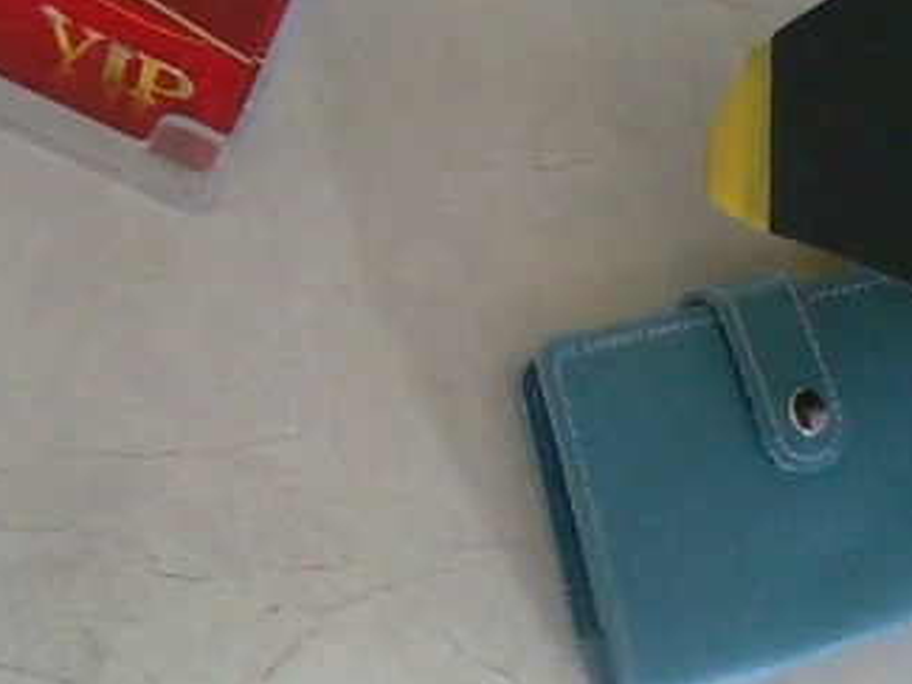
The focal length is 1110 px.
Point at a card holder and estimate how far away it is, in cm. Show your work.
Pixel: (778, 474)
Opposite edges: (706, 291), (827, 654)
Span in pixels = √((827 - 706)² + (654 - 291)²) = 383 px
True span ≈ 7.8 cm
Distance from the camera = focal length · true span / span in pixels = 1110 · 7.8 / 383 = 22.6 cm
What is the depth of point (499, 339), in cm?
23.6
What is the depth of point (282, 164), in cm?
23.0
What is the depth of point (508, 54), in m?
0.250
